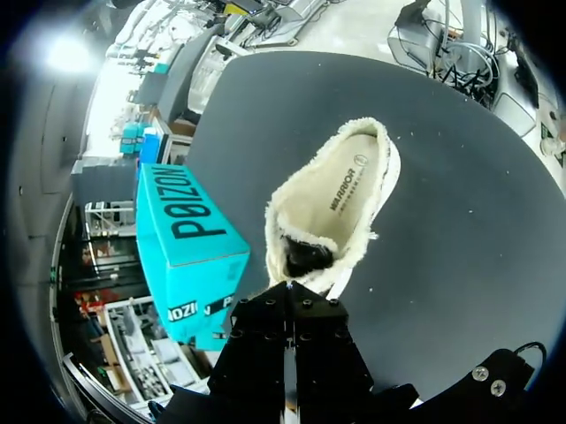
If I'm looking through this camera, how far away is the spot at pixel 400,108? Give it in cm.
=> 17.0
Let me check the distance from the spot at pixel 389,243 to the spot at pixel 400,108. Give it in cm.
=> 16.7
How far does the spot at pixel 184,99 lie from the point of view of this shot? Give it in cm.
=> 77.1
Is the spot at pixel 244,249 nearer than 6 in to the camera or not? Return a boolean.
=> false
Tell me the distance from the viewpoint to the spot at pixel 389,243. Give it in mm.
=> 193
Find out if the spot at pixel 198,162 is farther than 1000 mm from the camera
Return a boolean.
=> false
